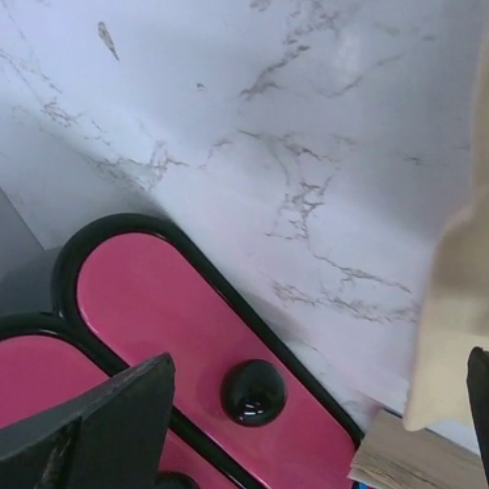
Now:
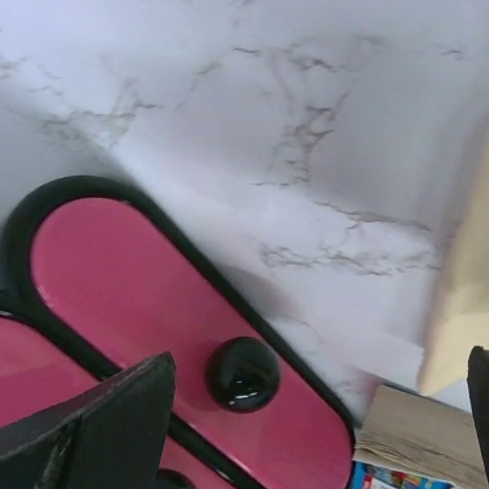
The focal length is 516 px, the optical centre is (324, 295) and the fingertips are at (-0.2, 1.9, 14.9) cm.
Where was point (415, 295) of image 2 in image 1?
[403, 341]
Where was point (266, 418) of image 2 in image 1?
[274, 431]
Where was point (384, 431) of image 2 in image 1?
[377, 454]
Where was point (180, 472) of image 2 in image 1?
[188, 475]
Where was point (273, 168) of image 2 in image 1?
[278, 224]
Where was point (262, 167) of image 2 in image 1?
[270, 222]
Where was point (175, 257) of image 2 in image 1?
[201, 284]
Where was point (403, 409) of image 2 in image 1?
[394, 436]
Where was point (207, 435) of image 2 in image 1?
[221, 443]
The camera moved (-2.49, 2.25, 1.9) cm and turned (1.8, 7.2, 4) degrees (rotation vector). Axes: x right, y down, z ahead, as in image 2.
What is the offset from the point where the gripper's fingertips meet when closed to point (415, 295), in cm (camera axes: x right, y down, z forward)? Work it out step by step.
In image 1: (403, 341)
Lens distortion: small
Without the rotation = (403, 341) rotated by (-1.8, -7.2, -4) degrees = (341, 353)
Shift in x = 341 - 415 = -74 px
Pixels from centre = 341 - 324 = 17 px
Depth = (focal length * move right - pixels from centre * move ahead) / shift = (516 * (-2.49) - 17 * 1.9) / (-74) = (-1284.84 - 32.3) / (-74) = -1317.14 / (-74) = 17.8 cm
Right of the camera = (x - centre x) * depth / focal length = (415 - 324) * 17.8 / 516 = 3.1 cm
Down from the camera = (y - centre y) * depth / focal length = (295 - 295) * 17.8 / 516 = 0.0 cm
From the fingertips = (right, down, depth) - fingertips = (3.1, 0.0, 17.8) - (-0.2, 1.9, 14.9) = (3.3, -1.9, 2.9) cm
Is that point where the fingertips would close? no
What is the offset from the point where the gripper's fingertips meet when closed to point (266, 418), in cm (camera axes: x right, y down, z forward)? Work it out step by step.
In image 1: (274, 431)
Lens distortion: small
Without the rotation = (274, 431) rotated by (-1.8, -7.2, -4) degrees = (217, 457)
Shift in x = 217 - 266 = -49 px
Pixels from centre = 217 - 324 = -107 px
Depth = (focal length * move right - pixels from centre * move ahead) / shift = (516 * (-2.49) - (-107) * 1.9) / (-49) = (-1284.84 - (-203.3)) / (-49) = -1081.54 / (-49) = 22.1 cm
Right of the camera = (x - centre x) * depth / focal length = (266 - 324) * 22.1 / 516 = -2.5 cm
Down from the camera = (y - centre y) * depth / focal length = (418 - 295) * 22.1 / 516 = 5.3 cm
From the fingertips = (right, down, depth) - fingertips = (-2.5, 5.3, 22.1) - (-0.2, 1.9, 14.9) = (-2.3, 3.4, 7.2) cm
Is that point where the fingertips would close? no
